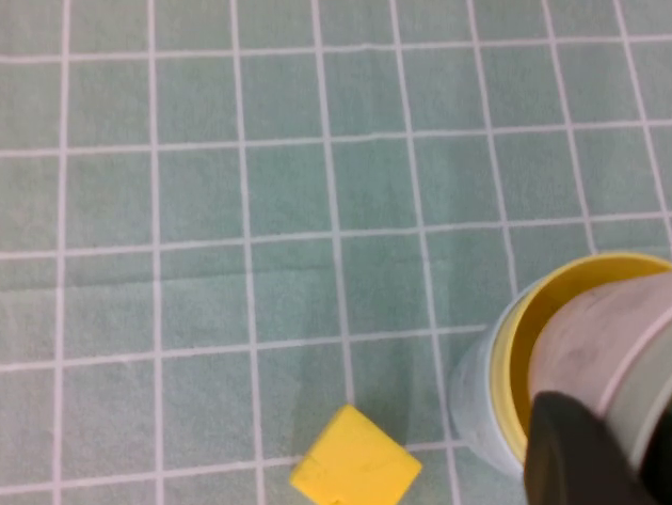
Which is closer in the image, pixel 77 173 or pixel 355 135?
pixel 77 173

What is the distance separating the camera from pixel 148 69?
32.5 cm

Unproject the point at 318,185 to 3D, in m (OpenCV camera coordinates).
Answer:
(-0.009, -0.033, 0.317)

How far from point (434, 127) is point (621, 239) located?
0.108 m

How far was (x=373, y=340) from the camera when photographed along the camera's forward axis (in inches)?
11.71

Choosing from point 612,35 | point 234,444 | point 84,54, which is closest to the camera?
point 234,444

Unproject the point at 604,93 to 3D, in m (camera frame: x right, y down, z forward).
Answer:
(0.143, -0.085, 0.349)

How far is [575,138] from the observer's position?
33.9 cm

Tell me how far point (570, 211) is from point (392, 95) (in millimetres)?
108

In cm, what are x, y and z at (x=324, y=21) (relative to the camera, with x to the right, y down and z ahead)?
(-0.6, -12.2, 34.4)

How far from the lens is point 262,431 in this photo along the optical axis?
28.1 cm

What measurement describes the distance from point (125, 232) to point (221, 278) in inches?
1.95

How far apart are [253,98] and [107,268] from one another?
4.34 inches

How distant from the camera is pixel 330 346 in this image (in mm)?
294

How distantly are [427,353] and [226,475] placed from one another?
0.341ft

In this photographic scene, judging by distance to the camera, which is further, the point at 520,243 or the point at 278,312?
the point at 520,243

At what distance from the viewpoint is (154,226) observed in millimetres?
302

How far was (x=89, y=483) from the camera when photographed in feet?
0.876

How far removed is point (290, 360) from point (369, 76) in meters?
0.153

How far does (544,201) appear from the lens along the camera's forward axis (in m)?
0.327

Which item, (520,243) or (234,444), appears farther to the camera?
(520,243)

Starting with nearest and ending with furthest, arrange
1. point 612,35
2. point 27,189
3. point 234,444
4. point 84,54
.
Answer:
point 234,444 < point 27,189 < point 84,54 < point 612,35

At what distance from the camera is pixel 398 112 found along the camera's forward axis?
333 mm
